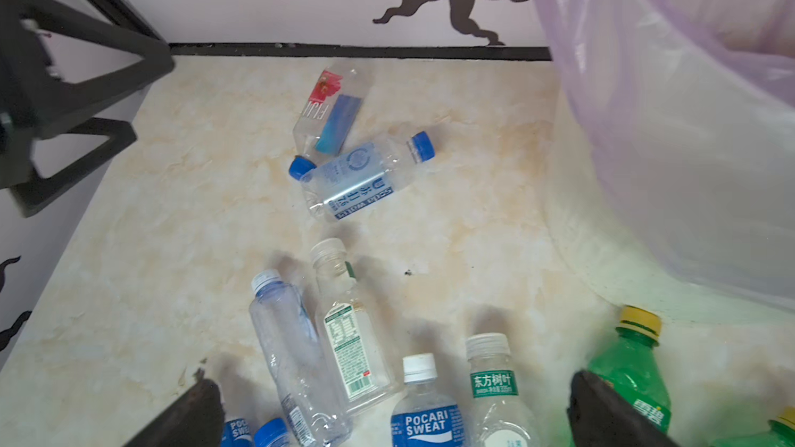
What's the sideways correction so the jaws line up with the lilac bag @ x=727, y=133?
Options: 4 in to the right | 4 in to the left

4 in to the right

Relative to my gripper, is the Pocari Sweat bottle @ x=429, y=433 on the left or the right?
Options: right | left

right

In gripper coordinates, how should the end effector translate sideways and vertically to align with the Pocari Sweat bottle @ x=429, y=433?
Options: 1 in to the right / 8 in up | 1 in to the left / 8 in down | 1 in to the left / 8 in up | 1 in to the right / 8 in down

1 in to the right / 8 in down

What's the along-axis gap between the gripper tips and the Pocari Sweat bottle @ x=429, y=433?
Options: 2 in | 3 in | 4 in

4 in

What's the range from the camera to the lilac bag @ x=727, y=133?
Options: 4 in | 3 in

4 in

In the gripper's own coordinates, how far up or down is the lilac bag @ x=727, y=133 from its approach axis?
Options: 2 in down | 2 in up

2 in up

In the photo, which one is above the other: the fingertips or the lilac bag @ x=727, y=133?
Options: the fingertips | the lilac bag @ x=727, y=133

the lilac bag @ x=727, y=133

